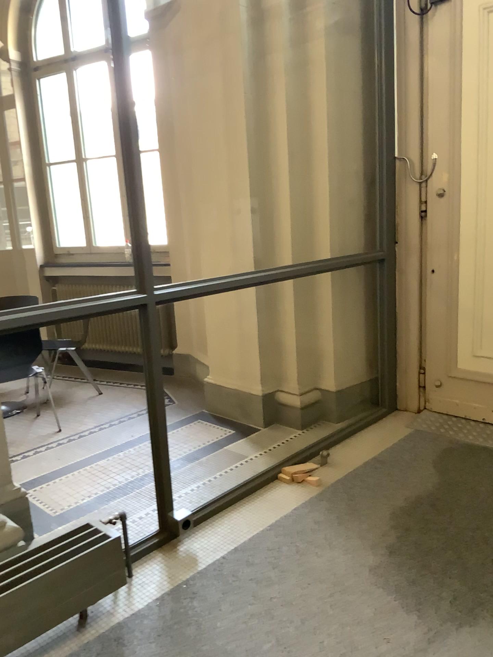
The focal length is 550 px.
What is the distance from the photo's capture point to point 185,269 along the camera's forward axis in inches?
190

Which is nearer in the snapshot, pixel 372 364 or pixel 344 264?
pixel 344 264

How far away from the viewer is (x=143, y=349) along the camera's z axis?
240cm

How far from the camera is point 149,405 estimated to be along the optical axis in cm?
240

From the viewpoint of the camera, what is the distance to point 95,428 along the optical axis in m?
3.97

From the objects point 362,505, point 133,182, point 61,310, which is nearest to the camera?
point 61,310

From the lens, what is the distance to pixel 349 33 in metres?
3.49

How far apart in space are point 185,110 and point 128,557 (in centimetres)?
345

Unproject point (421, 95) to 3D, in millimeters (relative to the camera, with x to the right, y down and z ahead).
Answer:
(1104, -1474, 3486)

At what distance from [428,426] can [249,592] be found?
1972mm

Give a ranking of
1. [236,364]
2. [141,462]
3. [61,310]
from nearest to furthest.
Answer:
[61,310]
[141,462]
[236,364]

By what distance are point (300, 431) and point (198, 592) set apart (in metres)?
1.66

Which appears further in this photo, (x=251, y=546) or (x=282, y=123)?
(x=282, y=123)

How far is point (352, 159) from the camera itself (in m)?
3.64

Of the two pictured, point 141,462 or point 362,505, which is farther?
point 141,462

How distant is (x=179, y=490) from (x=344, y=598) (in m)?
1.14

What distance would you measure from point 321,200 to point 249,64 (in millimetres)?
972

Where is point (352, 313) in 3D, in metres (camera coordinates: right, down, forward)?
(0.74, -0.10, 3.90)

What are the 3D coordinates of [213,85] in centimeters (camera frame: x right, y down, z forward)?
(-22, -158, 358)

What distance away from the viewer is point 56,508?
2.88 m

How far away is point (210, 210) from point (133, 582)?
2495 mm

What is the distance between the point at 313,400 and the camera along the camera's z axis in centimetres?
380

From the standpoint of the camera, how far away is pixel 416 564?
2248 millimetres
